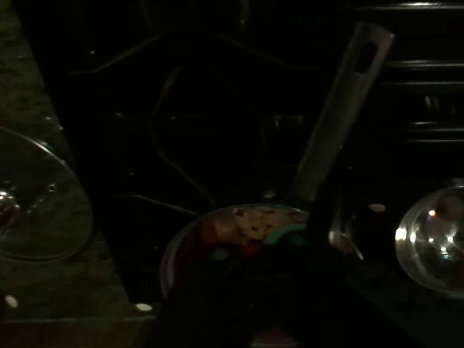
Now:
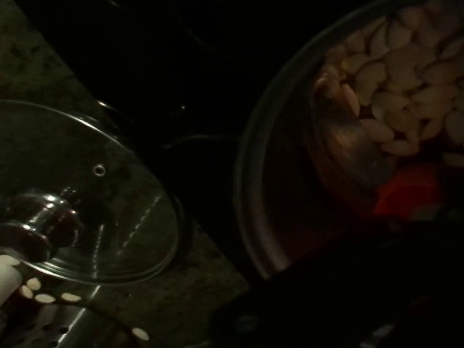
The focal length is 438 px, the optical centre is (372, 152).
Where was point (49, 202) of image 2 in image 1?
[0, 195]
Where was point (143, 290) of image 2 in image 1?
[32, 269]
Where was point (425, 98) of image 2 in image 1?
[271, 216]
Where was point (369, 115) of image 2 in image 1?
[241, 214]
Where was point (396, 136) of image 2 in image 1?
[252, 228]
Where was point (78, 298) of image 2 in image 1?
out of view
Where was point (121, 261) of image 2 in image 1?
[25, 244]
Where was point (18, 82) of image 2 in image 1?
[14, 115]
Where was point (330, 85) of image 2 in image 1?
hidden
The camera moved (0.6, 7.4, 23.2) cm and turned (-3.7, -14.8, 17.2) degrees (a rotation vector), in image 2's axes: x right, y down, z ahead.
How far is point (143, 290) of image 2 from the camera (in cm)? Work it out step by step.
Same point in image 1: (32, 269)
Lens distortion: small
With the camera's turn undone = (32, 269) rotated by (3.7, 14.8, -17.2) degrees = (225, 292)
Shift in x = 225 − 143 = 82 px
Pixels from centre = 225 − 372 = -147 px
Depth = (focal length × move right − pixels from centre × move ahead) ÷ shift = (438 × 0.6 − (-147) × 23.2) ÷ 82 = (262.8 − (-3410.4)) ÷ 82 = 3673.2 ÷ 82 = 44.8 cm
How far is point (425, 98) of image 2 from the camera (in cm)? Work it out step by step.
Same point in image 1: (271, 216)
Lens distortion: small
With the camera's turn undone = (271, 216) rotated by (3.7, 14.8, -17.2) degrees = (403, 196)
Shift in y = 196 − 98 = 98 px
Pixels from centre = 196 − 152 = 44 px
Depth = (focal length × move down − pixels from centre × move ahead) ÷ shift = (438 × 7.4 − 44 × 23.2) ÷ 98 = (3241.2 − 1020.8) ÷ 98 = 2220.4 ÷ 98 = 22.7 cm
